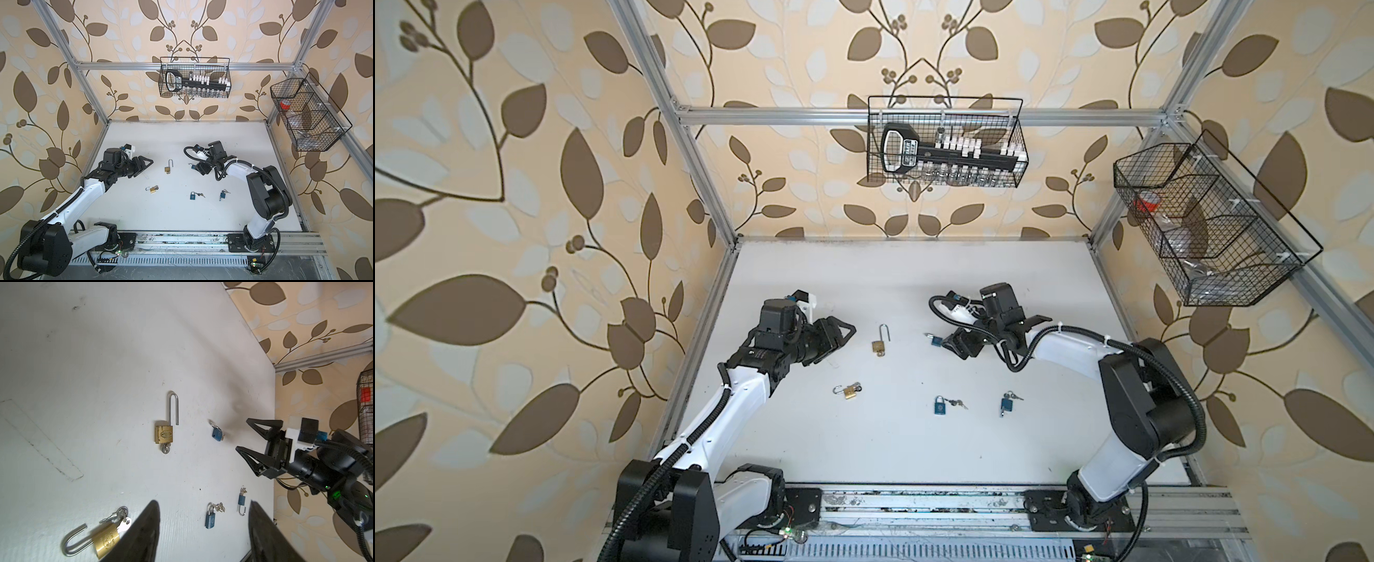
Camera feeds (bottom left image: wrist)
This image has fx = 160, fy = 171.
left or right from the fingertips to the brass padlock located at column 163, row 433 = Left
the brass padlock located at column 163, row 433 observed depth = 24.5cm
